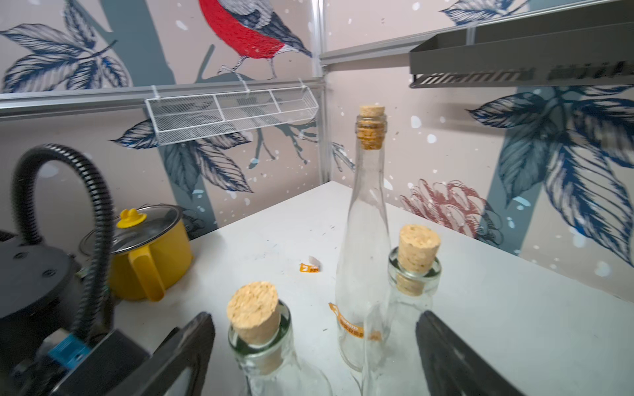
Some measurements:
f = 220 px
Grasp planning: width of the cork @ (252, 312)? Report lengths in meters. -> 0.021
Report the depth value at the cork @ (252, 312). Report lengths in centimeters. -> 9.5
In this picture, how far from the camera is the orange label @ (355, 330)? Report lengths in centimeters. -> 27.8
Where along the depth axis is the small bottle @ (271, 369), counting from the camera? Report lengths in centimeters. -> 10.1
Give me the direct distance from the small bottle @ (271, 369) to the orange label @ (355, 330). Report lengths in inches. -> 8.2
